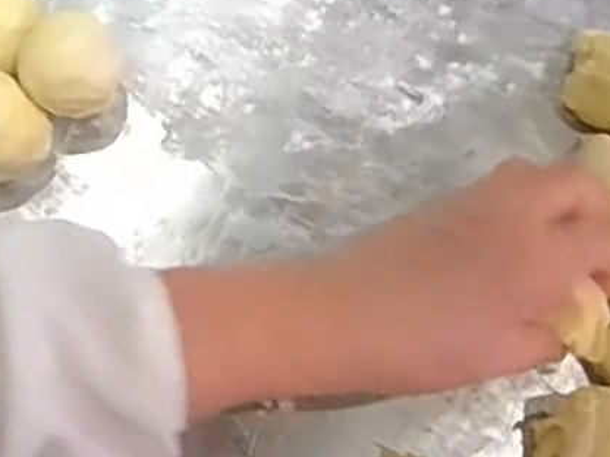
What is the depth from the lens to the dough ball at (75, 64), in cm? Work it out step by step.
Edges: (68, 10), (68, 118)
Actual size across the line of sight ≈ 5.3 cm
Size in the image = 118 - 10 = 108 px
Focal length ≈ 920 px
Distance from the camera = focal length * actual size / size in the image = 920 * 5.3 / 108 = 45.1 cm
